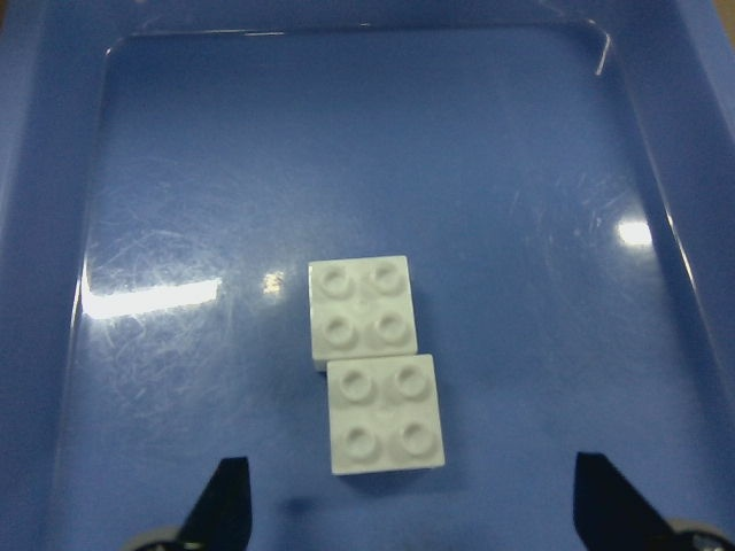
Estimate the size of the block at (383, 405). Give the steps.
Actual size ≈ 3.1 cm
Edge pixels: (380, 358), (388, 469)
Size in the image = sqrt((388 - 380)^2 + (469 - 358)^2) = 111 px
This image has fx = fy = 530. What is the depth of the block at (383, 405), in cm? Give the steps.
Depth = focal length * actual size / size in the image = 530 * 3.1 / 111 = 14.8 cm
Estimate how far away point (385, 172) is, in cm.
20.6
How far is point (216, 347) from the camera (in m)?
0.179
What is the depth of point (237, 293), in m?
0.186
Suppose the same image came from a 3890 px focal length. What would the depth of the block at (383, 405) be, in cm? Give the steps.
Depth = focal length * actual size / size in the image = 3890 * 3.1 / 111 = 108.6 cm
